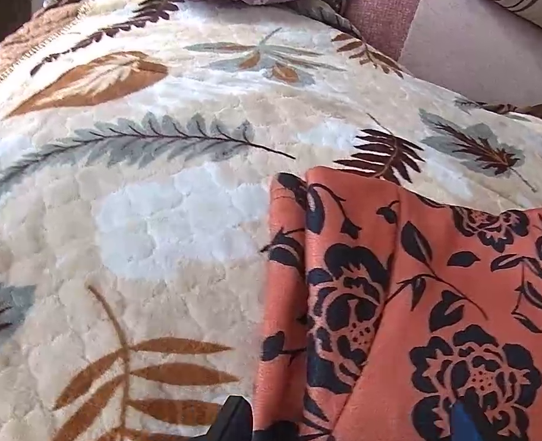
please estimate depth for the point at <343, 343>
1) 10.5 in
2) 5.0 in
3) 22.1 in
2)
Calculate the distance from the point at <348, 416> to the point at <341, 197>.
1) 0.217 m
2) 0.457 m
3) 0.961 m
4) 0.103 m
4)
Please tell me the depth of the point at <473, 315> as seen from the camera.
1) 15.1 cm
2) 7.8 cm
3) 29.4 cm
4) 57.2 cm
1)
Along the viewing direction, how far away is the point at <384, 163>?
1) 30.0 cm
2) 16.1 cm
1)
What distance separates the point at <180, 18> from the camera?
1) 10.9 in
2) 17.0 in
2)
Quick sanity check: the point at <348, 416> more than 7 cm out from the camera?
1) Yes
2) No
1)
